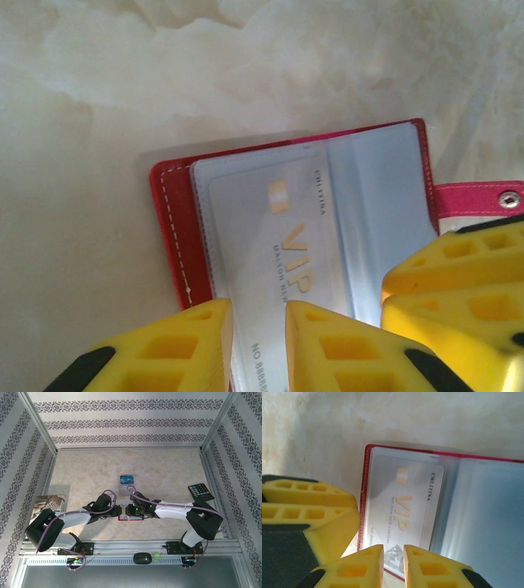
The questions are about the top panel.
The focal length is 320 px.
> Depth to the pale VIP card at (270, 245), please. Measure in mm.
116 millimeters
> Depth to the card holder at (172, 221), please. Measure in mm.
98 millimeters
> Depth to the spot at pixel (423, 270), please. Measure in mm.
108 millimeters
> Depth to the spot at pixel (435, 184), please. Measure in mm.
202 millimeters
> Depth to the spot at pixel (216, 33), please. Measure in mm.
115 millimeters
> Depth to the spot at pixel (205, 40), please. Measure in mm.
113 millimeters
